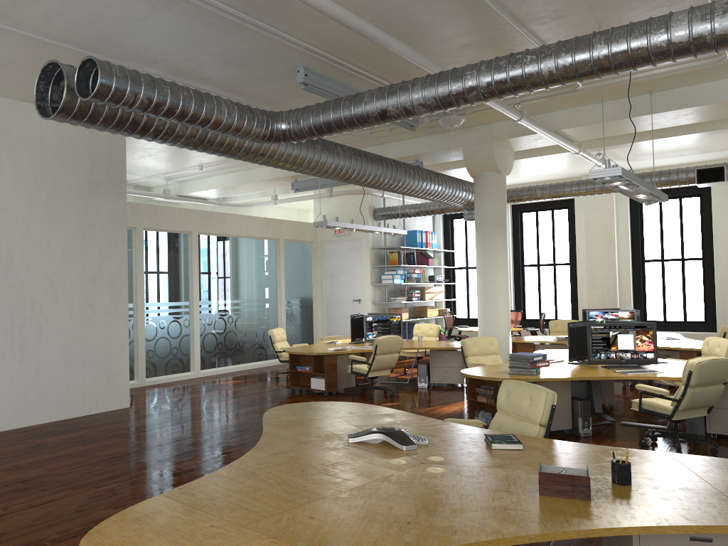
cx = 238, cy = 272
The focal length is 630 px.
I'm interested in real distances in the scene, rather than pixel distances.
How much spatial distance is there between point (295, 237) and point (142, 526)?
43.4 ft

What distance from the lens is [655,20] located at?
451 centimetres

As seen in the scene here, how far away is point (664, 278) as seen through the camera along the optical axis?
14743 millimetres

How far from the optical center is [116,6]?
5846 mm

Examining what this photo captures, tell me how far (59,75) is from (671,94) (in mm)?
8150

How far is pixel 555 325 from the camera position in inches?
537

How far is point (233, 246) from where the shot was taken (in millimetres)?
14159

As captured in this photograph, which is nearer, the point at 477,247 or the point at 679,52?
the point at 679,52

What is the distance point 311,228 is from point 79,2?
11117 mm

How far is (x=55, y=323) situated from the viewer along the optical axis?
892cm

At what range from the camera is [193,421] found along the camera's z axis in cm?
863

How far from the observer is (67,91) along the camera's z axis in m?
5.40

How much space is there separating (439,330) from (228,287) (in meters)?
4.55

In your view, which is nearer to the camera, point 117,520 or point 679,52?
point 117,520

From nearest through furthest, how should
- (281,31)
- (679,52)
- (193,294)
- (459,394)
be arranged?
(679,52) → (281,31) → (459,394) → (193,294)

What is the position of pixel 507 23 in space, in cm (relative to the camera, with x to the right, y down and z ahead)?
(274, -253, 640)

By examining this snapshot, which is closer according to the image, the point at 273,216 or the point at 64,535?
the point at 64,535

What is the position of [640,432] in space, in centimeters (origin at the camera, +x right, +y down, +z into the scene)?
(479, 190, 752)

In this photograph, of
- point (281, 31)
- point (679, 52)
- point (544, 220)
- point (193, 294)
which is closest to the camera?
point (679, 52)

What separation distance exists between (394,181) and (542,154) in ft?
14.4

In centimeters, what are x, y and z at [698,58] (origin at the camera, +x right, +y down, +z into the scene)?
(548, -255, 751)

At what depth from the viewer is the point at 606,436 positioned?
7.37 meters

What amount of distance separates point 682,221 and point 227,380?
439 inches
